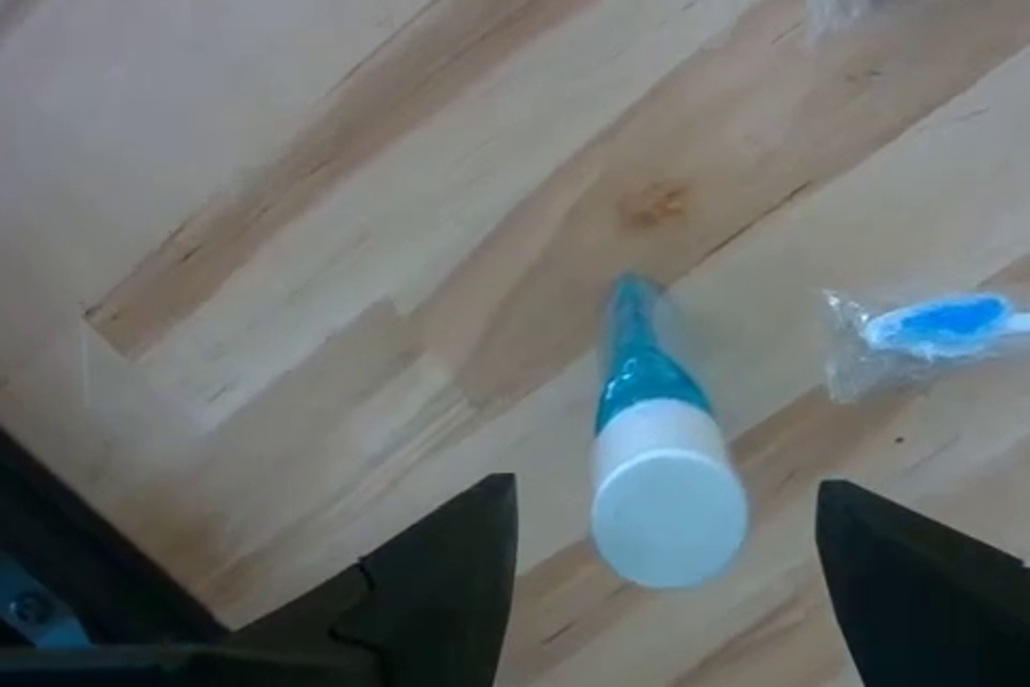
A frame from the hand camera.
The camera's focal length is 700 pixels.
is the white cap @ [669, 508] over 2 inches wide No
